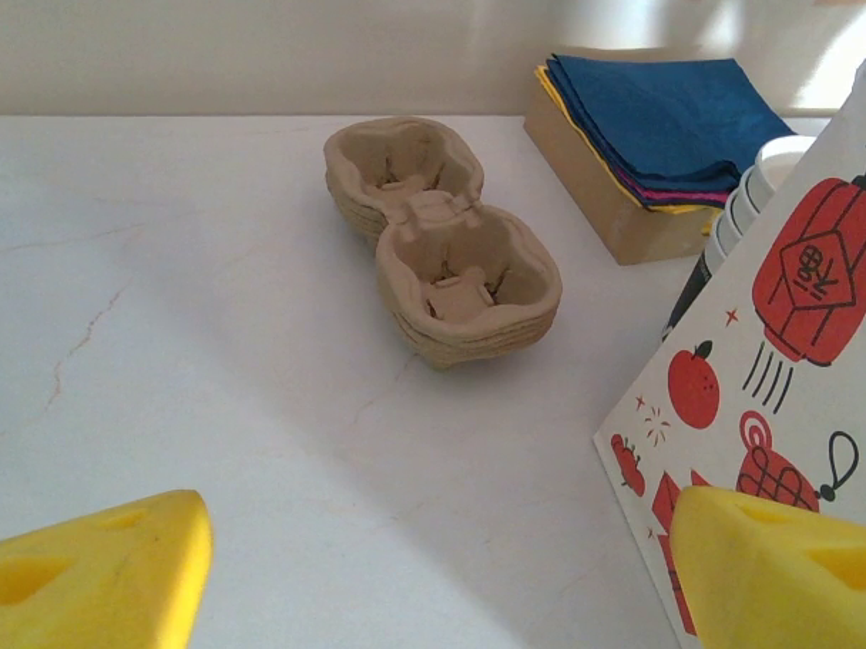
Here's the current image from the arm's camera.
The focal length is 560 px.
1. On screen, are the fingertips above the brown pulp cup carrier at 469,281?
No.
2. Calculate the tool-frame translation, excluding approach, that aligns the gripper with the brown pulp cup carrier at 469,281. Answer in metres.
Right: 0.023 metres and down: 0.078 metres.
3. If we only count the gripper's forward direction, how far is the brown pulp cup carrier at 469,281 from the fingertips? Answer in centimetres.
28.9 centimetres.
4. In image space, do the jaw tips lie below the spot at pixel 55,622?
No.
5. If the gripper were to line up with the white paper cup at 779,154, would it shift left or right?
Right.
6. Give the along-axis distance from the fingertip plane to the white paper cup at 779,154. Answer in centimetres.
23.7 centimetres.
